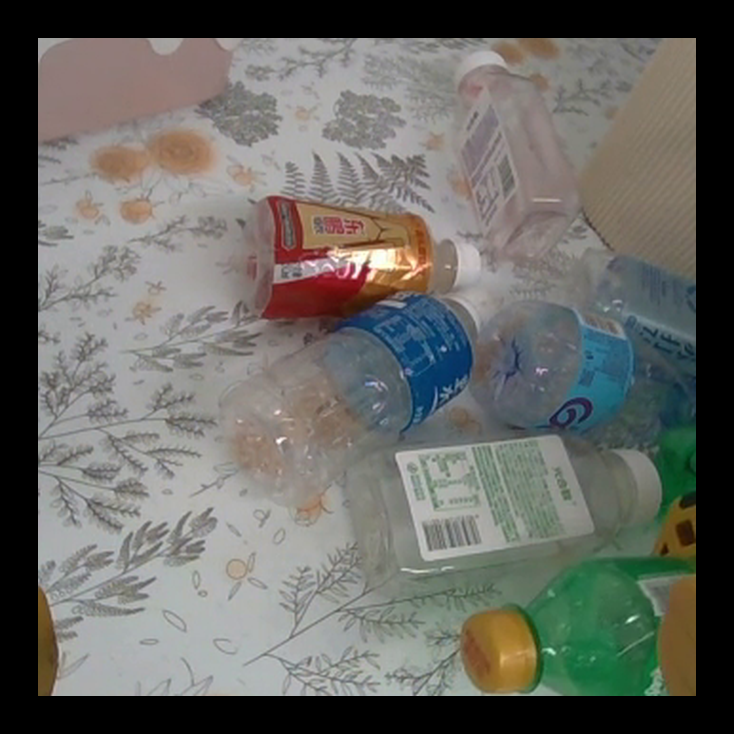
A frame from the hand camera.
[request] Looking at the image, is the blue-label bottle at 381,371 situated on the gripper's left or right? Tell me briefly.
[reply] Right for the blue-label bottle at 381,371.
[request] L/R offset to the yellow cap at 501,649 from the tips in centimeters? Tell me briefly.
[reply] 6 cm to the right, more or less.
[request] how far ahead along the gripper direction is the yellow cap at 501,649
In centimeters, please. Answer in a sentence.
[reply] The yellow cap at 501,649 is 14 cm ahead.
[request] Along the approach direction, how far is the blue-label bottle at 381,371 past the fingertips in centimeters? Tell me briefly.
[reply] About 25 cm, forward only.
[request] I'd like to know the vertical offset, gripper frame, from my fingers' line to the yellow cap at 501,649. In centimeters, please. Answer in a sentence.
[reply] Go 16 cm down.
